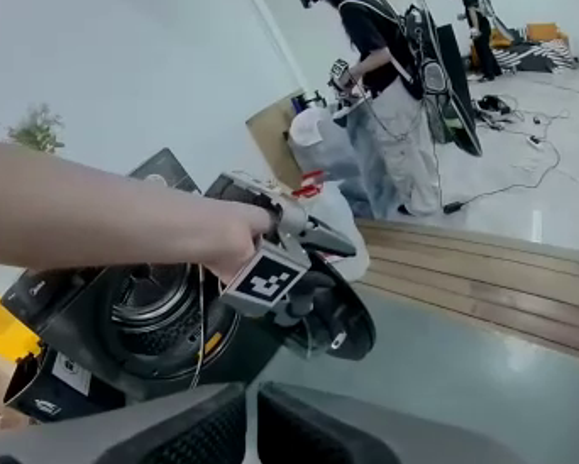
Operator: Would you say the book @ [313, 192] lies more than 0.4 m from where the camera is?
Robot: no book visible
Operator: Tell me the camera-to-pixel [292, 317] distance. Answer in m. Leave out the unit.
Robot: 0.252
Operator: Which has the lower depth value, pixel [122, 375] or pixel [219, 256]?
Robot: pixel [219, 256]
